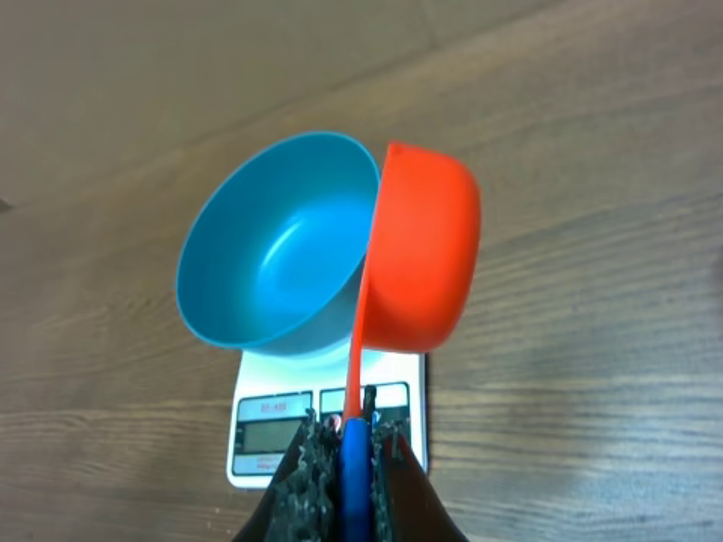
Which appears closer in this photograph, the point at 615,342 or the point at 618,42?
the point at 615,342

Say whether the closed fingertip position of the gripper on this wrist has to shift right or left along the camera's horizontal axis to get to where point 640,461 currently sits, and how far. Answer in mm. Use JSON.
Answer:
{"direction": "right", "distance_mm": 147}

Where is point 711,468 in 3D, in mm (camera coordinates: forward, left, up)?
(240, -175, -99)

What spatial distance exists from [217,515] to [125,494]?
0.350ft

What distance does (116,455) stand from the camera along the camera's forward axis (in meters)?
0.441

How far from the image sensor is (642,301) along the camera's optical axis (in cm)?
29.5

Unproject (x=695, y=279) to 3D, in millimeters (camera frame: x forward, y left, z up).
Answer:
(287, -199, -5)

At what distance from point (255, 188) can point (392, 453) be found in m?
0.344

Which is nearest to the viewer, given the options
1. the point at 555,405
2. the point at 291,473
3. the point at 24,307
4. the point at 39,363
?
the point at 291,473

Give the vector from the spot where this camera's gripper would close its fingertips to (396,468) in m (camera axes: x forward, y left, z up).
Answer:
(-0.023, -0.005, 0.005)

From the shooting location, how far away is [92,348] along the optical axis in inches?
21.27

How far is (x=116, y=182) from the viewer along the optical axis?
725 mm

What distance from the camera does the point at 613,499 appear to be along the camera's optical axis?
0.253m

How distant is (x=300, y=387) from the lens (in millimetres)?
354

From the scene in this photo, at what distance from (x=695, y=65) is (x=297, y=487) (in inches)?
17.05

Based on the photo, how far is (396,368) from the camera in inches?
12.83

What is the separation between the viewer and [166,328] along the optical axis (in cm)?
49.6

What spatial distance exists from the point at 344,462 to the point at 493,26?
521mm

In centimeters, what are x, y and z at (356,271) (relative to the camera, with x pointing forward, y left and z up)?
(27.8, 0.3, 0.0)

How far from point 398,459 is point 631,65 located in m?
0.426

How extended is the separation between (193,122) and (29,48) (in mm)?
197

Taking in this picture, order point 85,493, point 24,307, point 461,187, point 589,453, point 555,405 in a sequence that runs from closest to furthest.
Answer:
point 461,187, point 589,453, point 555,405, point 85,493, point 24,307

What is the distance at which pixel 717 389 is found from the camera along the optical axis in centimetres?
25.5

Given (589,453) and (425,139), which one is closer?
(589,453)

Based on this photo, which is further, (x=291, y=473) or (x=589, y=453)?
(x=589, y=453)

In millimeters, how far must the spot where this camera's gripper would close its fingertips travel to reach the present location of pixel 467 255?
56

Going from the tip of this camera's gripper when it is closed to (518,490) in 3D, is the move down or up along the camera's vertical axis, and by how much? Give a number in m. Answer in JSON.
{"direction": "down", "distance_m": 0.090}
